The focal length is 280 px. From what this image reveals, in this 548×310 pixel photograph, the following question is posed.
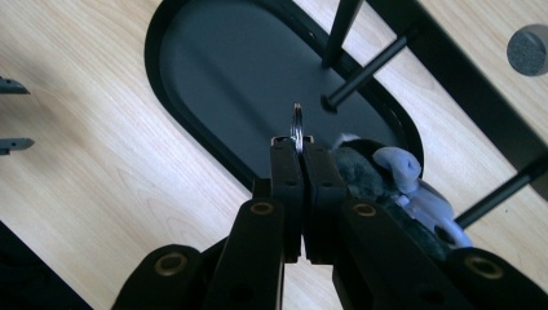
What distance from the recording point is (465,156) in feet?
0.922

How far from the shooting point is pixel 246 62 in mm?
285

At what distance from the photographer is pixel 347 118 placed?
283 mm

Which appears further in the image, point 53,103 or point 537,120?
point 53,103

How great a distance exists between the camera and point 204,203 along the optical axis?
0.298 metres

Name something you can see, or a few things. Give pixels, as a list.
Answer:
- thin metal key ring [295,123]

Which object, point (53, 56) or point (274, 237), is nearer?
point (274, 237)

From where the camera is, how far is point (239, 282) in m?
0.050

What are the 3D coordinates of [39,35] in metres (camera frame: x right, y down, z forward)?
(-0.250, -0.128, 0.299)

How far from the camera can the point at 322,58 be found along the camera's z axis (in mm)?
280

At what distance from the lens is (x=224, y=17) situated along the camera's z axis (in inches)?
11.15

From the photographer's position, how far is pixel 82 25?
29.5cm

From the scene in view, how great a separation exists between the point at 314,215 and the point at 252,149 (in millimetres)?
216

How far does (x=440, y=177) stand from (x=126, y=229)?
0.336 m

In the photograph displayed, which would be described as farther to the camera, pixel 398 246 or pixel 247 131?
pixel 247 131

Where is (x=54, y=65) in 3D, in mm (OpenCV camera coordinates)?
(-235, -96, 300)

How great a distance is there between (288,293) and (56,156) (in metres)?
0.294

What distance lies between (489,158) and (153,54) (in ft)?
1.172
